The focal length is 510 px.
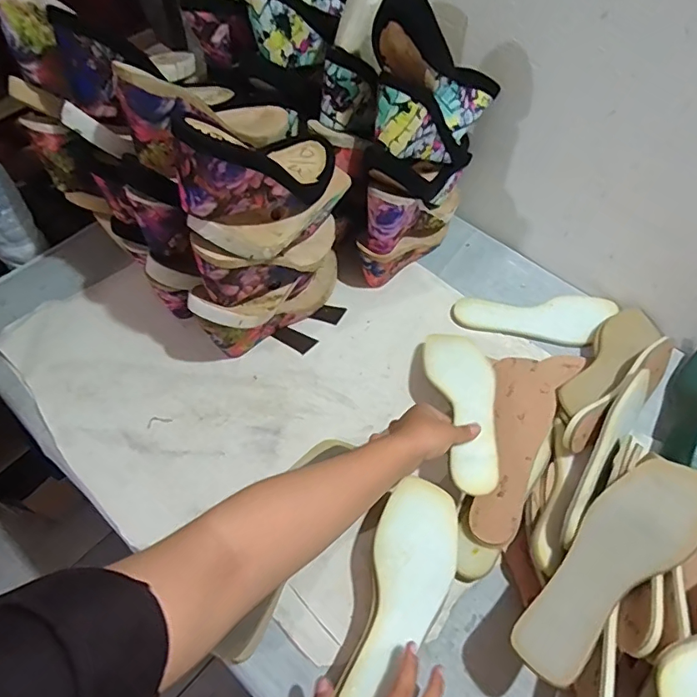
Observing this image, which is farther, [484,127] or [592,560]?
[484,127]

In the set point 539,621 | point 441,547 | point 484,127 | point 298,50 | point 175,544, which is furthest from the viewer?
point 484,127

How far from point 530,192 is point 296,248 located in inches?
14.18

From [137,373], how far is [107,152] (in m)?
0.273

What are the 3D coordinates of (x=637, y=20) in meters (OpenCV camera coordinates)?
(0.301, -0.342, 0.527)

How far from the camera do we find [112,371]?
66.7cm

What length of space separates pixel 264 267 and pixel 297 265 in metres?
0.065

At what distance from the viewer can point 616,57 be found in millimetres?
558

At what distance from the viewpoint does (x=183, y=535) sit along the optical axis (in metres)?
0.334

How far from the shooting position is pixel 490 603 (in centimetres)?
54.4

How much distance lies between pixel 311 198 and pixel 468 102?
0.782ft

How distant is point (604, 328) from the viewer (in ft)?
2.292

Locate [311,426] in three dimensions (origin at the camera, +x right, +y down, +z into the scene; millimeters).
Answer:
(-47, 99, 644)

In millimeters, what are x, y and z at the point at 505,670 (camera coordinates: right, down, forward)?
(159, 326, 512)

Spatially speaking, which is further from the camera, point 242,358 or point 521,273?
point 521,273

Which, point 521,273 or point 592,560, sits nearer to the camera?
point 592,560

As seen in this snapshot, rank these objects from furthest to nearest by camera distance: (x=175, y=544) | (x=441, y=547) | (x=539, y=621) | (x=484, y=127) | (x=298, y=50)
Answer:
1. (x=484, y=127)
2. (x=298, y=50)
3. (x=441, y=547)
4. (x=539, y=621)
5. (x=175, y=544)

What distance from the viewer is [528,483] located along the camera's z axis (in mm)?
572

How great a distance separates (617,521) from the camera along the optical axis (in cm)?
48.3

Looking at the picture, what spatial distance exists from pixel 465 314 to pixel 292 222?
0.983ft

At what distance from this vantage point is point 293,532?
381 mm

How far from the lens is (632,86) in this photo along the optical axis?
0.568 m

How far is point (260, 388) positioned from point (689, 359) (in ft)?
1.917
